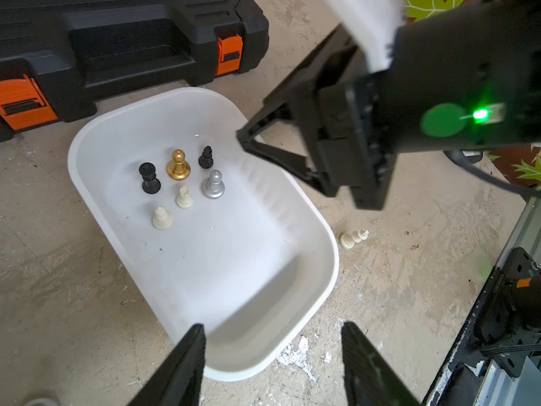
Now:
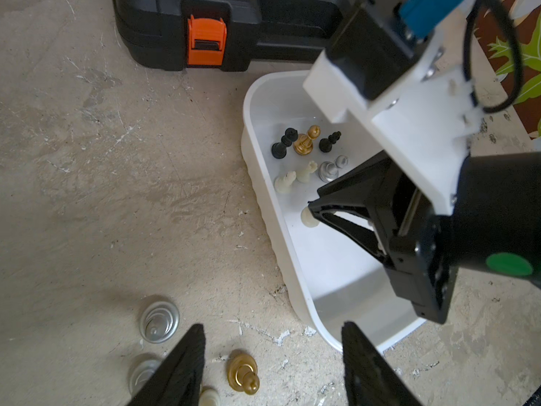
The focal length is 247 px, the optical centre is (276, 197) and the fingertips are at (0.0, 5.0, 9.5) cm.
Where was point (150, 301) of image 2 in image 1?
[20, 404]
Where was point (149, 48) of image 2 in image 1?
out of view
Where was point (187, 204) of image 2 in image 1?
[52, 280]
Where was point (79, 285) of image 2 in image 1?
out of view
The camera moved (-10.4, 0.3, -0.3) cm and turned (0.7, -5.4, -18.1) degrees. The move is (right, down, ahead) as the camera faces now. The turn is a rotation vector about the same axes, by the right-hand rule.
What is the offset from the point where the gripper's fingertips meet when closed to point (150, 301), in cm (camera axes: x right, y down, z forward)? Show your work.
Same point in image 1: (20, 404)
Lens distortion: small
Without the rotation = (20, 404) rotated by (-0.7, 5.4, 18.1) degrees = (17, 310)
Parallax in x = 17 - 150 = -133 px
Pixels from centre = 17 - 276 = -259 px
Depth = (focal length × move right - pixels from centre × move ahead) / parallax = (247 × (-10.4) - (-259) × (-0.3)) / (-133) = (-2568.8 - 77.7) / (-133) = -2646.5 / (-133) = 19.9 cm
Right of the camera ≈ -10.2 cm
Down from the camera ≈ 7.8 cm
From the fingertips = (right, down, depth) - fingertips = (-10.2, 7.8, 19.9) - (0.0, 5.0, 9.5) = (-10.2, 2.8, 10.4) cm
Is that point where the fingertips would close? no
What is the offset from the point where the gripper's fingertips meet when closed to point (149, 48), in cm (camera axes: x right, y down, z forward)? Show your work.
Same point in image 1: out of view, so can't triangulate
Depth ≈ 23.2 cm
Right of the camera ≈ -12.0 cm
Down from the camera ≈ -13.1 cm
From the fingertips = (right, down, depth) - fingertips = (-12.0, -13.1, 23.2) - (0.0, 5.0, 9.5) = (-12.0, -18.1, 13.7) cm
Is that point where the fingertips would close? no
